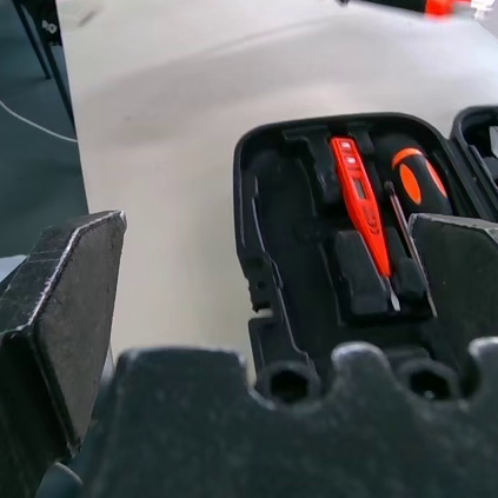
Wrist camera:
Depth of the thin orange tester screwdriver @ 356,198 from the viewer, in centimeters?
approx. 27.2 cm
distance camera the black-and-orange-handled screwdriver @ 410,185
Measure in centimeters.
approx. 27.7 cm
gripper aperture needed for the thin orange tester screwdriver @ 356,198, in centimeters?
approx. 1.9 cm
